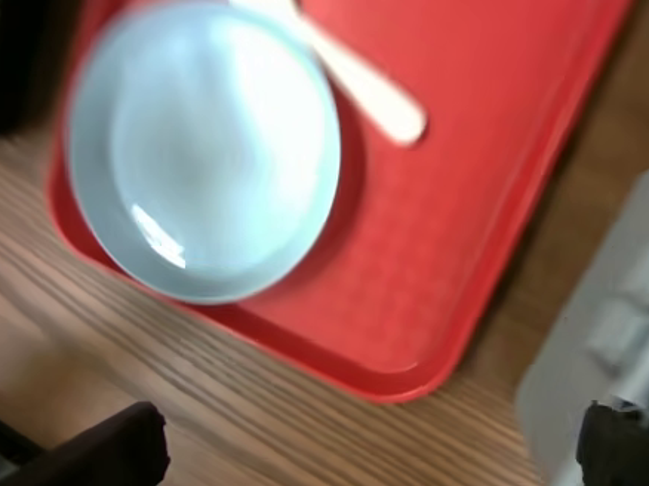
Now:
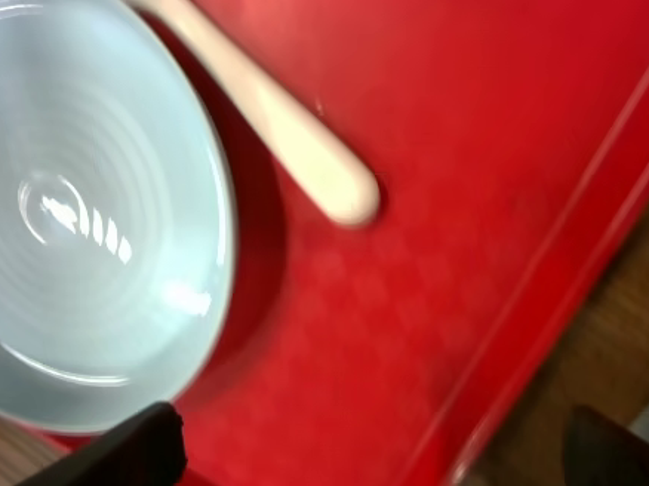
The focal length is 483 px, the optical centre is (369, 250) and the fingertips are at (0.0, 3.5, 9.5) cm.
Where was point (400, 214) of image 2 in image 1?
[437, 137]
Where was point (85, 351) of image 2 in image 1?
[226, 256]
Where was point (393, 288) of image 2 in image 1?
[435, 185]
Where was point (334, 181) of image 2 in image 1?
[398, 117]
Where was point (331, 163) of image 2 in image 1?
[397, 106]
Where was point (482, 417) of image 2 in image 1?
[494, 264]
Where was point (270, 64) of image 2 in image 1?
[358, 50]
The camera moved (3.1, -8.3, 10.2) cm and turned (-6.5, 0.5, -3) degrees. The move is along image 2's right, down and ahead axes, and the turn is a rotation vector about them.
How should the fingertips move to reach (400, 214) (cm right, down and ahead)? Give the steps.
Same point in image 1: (437, 137)
Lens distortion: small
With the camera's turn undone = (437, 137) rotated by (6.5, -0.5, 3) degrees = (442, 81)
Parallax in y = 81 - 214 = -133 px
Pixels from centre = 81 - 250 = -169 px
Depth = (focal length * move down - pixels from centre * move ahead) / parallax = (483 * (-8.3) - (-169) * 10.2) / (-133) = (-4008.9 - (-1723.8)) / (-133) = -2285.1 / (-133) = 17.2 cm
Right of the camera = (x - centre x) * depth / focal length = (400 - 369) * 17.2 / 483 = 1.1 cm
Down from the camera = (y - centre y) * depth / focal length = (214 - 250) * 17.2 / 483 = -1.3 cm
From the fingertips = (right, down, depth) - fingertips = (1.1, -1.3, 17.2) - (0.0, 3.5, 9.5) = (1.1, -4.8, 7.7) cm
Between the fingers? no
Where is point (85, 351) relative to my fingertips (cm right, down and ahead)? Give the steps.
Same point in image 1: (226, 256)
Lens distortion: small
With the camera's turn undone = (226, 256) rotated by (6.5, -0.5, 3) degrees = (222, 193)
Parallax in y = 193 - 351 = -158 px
Pixels from centre = 193 - 250 = -57 px
Depth = (focal length * move down - pixels from centre * move ahead) / parallax = (483 * (-8.3) - (-57) * 10.2) / (-158) = (-4008.9 - (-581.4)) / (-158) = -3427.5 / (-158) = 21.7 cm
Right of the camera ~ -12.9 cm
Down from the camera ~ 4.6 cm
From the fingertips = (right, down, depth) - fingertips = (-12.9, 4.6, 21.7) - (0.0, 3.5, 9.5) = (-12.9, 1.1, 12.2) cm
Between the fingers? no
